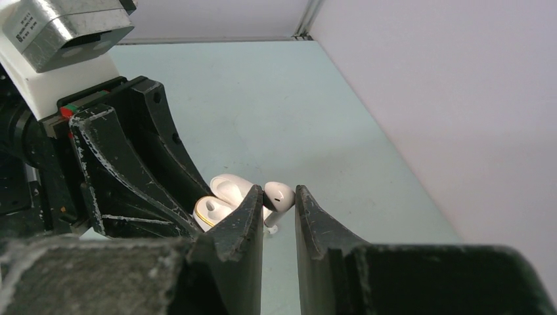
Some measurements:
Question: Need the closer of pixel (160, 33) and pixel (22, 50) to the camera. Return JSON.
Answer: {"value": "pixel (22, 50)"}

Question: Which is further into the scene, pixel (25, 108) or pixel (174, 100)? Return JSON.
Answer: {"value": "pixel (174, 100)"}

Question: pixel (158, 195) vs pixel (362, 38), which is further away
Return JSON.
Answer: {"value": "pixel (362, 38)"}

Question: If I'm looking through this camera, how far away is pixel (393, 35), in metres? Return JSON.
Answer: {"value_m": 0.683}

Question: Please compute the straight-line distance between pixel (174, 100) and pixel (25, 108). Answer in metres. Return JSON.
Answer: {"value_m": 0.408}

